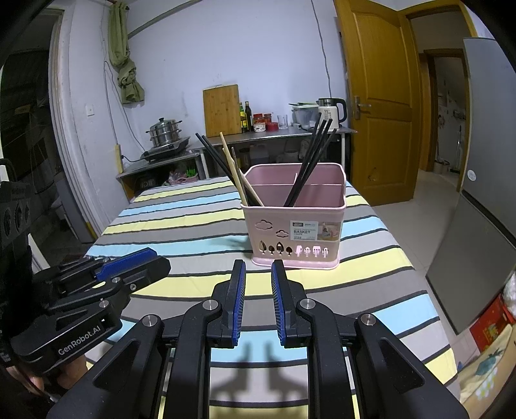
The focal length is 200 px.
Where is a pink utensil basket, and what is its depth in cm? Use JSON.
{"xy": [295, 230], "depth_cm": 27.2}
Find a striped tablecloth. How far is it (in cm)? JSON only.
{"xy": [187, 219], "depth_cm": 48.4}
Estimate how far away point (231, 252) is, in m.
0.36
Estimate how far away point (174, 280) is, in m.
0.31
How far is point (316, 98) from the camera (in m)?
1.47
